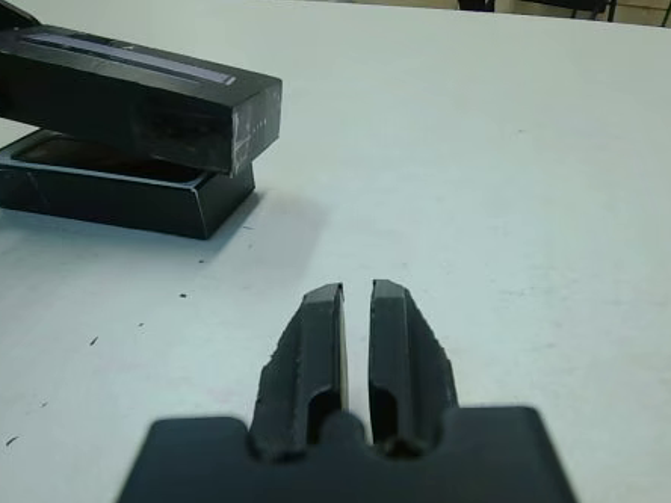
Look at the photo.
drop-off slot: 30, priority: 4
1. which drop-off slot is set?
Slot 30
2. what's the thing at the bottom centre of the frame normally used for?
It's a gripper, used for grasping and holding objects.
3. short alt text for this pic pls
Black box with raised lid on white table
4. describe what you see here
A black two-fingered gripper points over a white tabletop with a few dark specks, and a black box with its lid tilted up sits at the left.
5. The box at (115, 189) nearer to the lens than the spot at (358, 330)? Reply YES or NO.
NO
6. Which is farther away in this picture, the spot at (608, 195) or the spot at (588, 366)? Reply in plain English.
The spot at (608, 195) is more distant.
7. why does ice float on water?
Ice is less dense than liquid water because its molecules spread out into an open lattice when it freezes.
